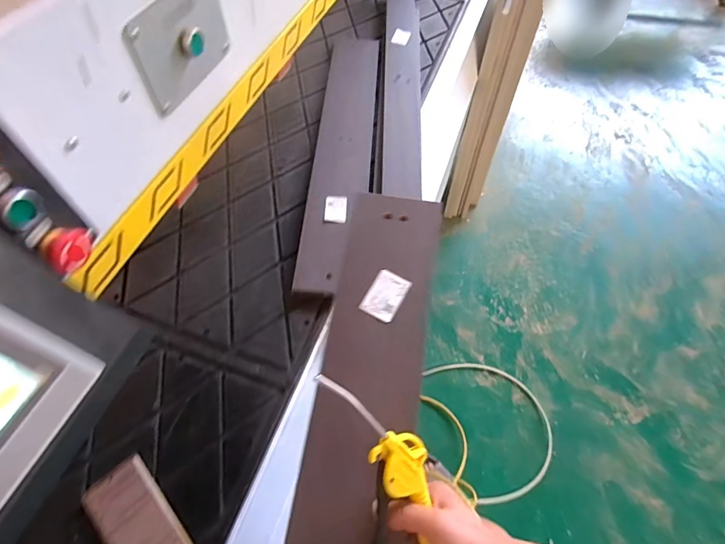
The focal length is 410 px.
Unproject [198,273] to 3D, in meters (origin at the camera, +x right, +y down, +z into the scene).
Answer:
(-0.290, 0.002, 0.719)

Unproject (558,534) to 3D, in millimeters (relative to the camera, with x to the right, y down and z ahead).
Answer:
(592, 793, 1225)

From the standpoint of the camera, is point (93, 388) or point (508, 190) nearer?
point (93, 388)

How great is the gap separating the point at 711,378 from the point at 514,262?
0.798 meters

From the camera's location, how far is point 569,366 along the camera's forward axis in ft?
4.887

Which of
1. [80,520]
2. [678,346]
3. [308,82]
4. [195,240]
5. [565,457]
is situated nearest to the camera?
[80,520]

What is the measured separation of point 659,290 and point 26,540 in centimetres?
199.6

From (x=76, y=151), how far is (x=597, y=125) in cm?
244.6

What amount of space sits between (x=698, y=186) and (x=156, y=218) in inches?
92.47

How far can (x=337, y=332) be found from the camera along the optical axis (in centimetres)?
48.4

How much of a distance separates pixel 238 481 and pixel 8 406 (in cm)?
36.5

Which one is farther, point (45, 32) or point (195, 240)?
point (195, 240)

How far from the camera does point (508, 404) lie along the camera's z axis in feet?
4.681

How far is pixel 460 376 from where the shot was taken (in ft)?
4.829

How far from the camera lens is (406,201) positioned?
22.25 inches

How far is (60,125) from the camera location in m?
0.347

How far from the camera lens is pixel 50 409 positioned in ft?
0.925

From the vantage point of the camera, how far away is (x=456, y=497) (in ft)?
1.378

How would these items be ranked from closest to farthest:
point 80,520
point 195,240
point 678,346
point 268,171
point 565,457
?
point 80,520 < point 195,240 < point 268,171 < point 565,457 < point 678,346

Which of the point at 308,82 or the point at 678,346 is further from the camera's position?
the point at 678,346

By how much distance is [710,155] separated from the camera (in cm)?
203.0

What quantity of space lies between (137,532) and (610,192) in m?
2.169

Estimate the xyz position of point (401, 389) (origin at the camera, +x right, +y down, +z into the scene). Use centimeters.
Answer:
(4.5, 13.7, 47.0)
